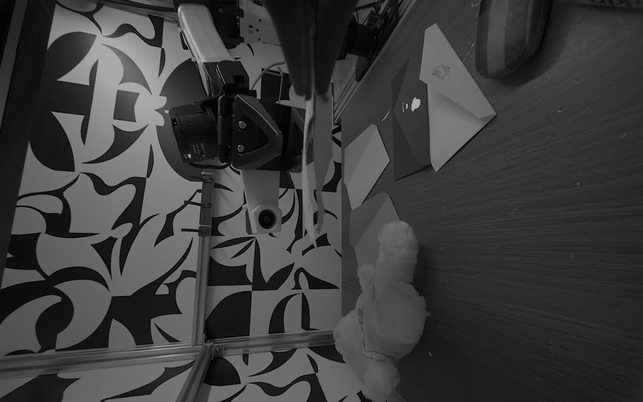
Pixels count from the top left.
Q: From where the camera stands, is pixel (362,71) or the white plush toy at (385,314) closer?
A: Pretty sure it's the white plush toy at (385,314).
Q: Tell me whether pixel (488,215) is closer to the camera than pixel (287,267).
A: Yes
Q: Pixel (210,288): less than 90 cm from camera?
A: Yes
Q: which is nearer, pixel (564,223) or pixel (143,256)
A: Closer: pixel (564,223)
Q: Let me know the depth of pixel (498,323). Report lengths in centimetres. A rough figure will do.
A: I'd say 27 cm.
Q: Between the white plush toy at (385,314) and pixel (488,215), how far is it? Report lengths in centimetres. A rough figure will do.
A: I'd say 17 cm.
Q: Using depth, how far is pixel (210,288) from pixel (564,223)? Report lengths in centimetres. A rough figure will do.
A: Roughly 78 cm in a straight line.
